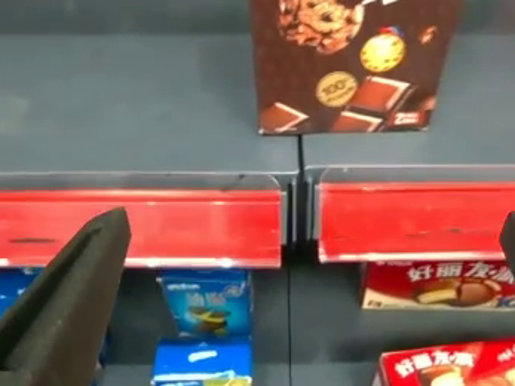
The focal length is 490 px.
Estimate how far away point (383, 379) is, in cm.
50.5
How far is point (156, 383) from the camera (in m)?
0.466
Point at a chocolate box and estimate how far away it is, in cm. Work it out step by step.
Pixel: (353, 30)
Edges: (254, 53), (445, 53)
Span in the image = 445 - 254 = 191 px
Physical span: about 9.0 cm
Depth = focal length * physical span / span in the image = 490 * 9.0 / 191 = 23.1 cm
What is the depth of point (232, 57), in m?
0.310
